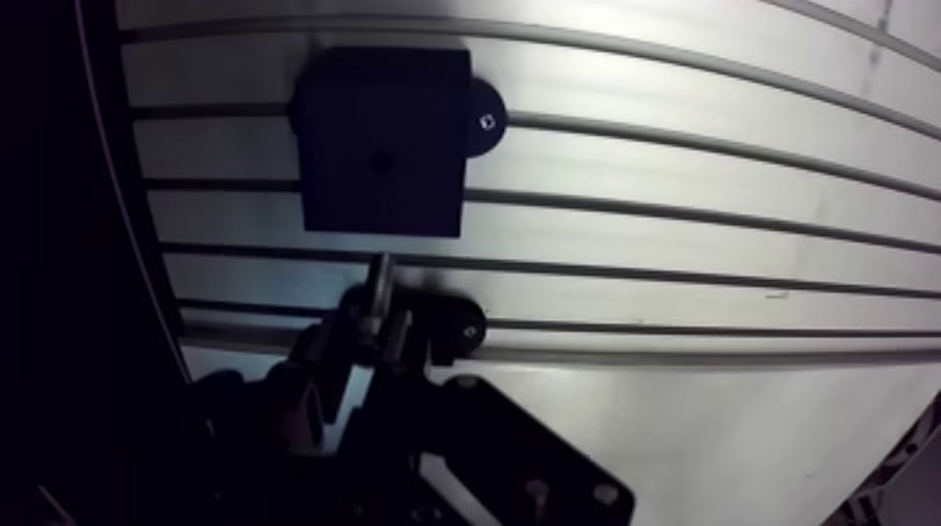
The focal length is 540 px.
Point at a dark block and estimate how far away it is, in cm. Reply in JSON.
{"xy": [380, 102], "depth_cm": 21.2}
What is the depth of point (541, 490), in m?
0.094
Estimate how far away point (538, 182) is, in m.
0.311
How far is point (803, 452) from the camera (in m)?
0.484
